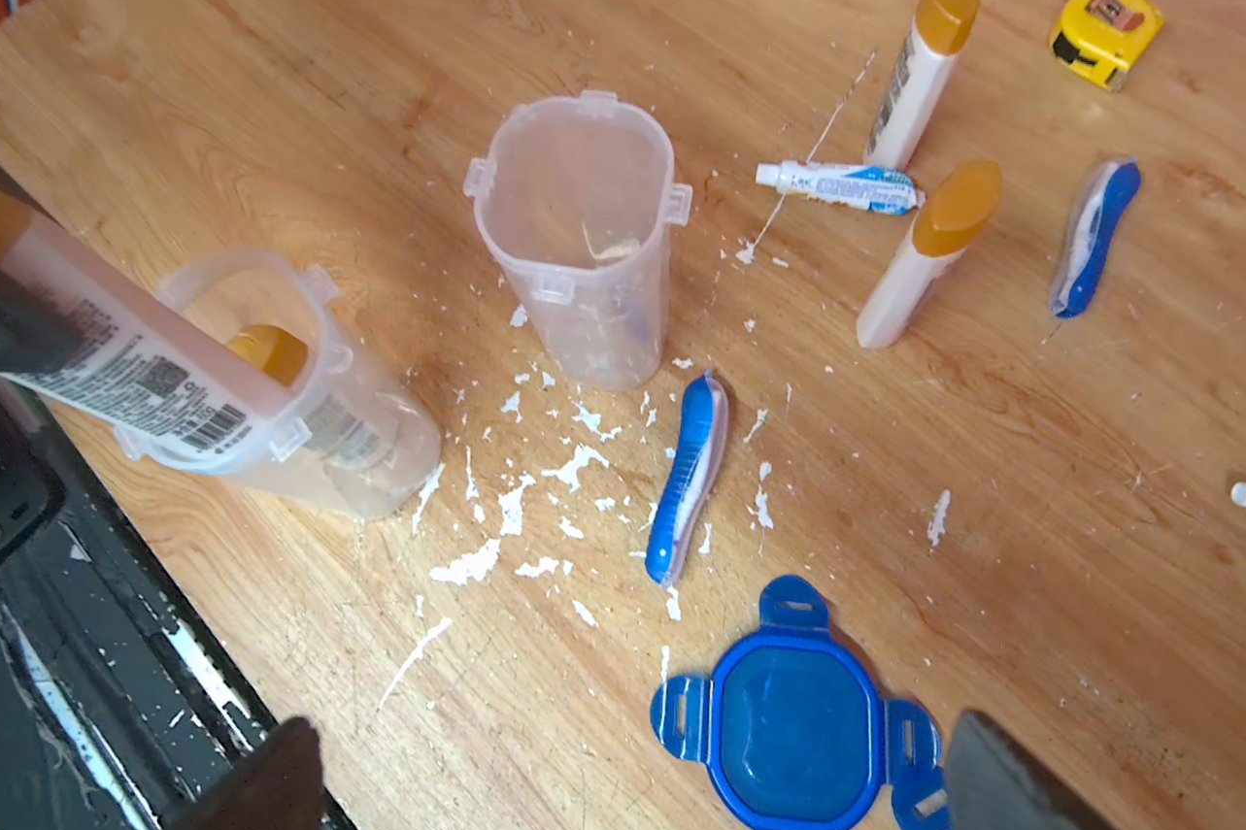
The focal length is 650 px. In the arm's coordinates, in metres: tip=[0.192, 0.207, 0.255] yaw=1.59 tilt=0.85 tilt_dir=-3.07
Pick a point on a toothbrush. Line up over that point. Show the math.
Toothbrush: at (687, 476)
Spot straight below the gripper: (668, 688)
Error right in the picture: about 0.010 m
Error up in the picture: about 0.095 m
Picture right, in the arm's axes = (cos(yaw), sin(yaw)) = (cos(1.59), sin(1.59)) = (-0.019, 1.000)
Picture up, in the arm's axes = (-sin(yaw), cos(yaw)) = (-1.000, -0.019)
Move = error right * picture right + error up * picture up = 0.010 * (-0.019, 1.000) + 0.095 * (-1.000, -0.019) = (-0.095, 0.008) m
Target = tip + move = (0.192, 0.207) + (-0.095, 0.008) = (0.097, 0.215) m
Distance to move = sqrt((-0.095)^2 + 0.008^2) = 0.095 m
Lined up to begin with (within 0.02 m)? 0.095 >= 0.02, so no
